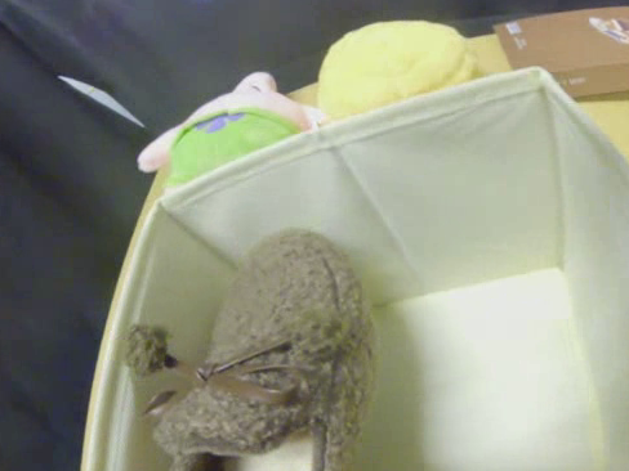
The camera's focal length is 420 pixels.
At what distance from the camera does point (264, 200) appear? Report lengths in centimeters.
=> ~21.2 cm.
Between the green-and-pink plush toy at (228, 131) and the yellow plush ball at (395, 63), how far is it? Report lengths in centimeters.
=> ~16.9 cm.
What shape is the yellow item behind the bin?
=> Rounded, like a ball
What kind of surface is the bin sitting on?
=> It's sitting on a light yellowish-tan tabletop with dark fabric or a dark background around it.
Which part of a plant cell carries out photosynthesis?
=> The chloroplast
Would you say the green-and-pink plush toy at (228, 131) lies more than 23 cm from where the camera is?
=> Yes.
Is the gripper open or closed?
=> Can't tell, no clear gripper in view
Along the viewing direction, how far away is point (291, 128)? Report lengths in centimeters.
=> ~41.9 cm.
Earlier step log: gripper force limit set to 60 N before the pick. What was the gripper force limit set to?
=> 60 N
